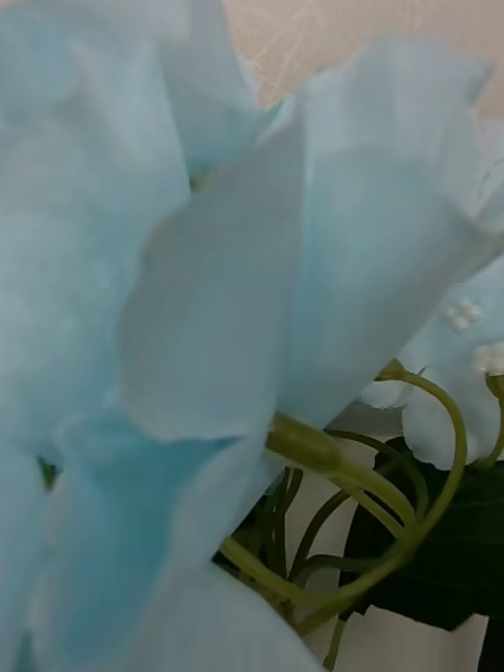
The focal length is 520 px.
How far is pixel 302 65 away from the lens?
131 mm

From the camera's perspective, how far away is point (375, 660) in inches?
4.95

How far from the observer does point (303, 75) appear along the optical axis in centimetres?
13.0

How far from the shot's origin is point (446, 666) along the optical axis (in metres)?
0.12

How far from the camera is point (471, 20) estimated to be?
0.13 meters
